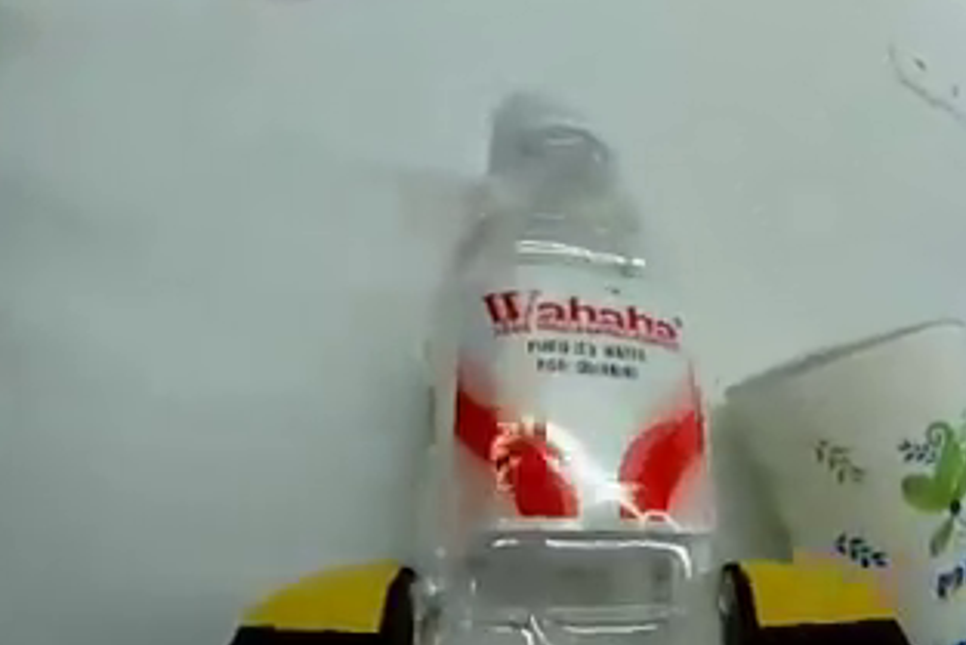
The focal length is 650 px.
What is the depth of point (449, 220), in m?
0.184
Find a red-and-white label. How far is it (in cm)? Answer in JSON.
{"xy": [578, 427], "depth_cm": 10.5}
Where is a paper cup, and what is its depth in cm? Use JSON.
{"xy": [859, 442], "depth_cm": 13.5}
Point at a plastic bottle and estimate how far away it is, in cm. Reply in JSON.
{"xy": [557, 303], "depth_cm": 11.7}
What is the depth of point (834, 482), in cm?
13.7
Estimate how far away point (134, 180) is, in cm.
15.1
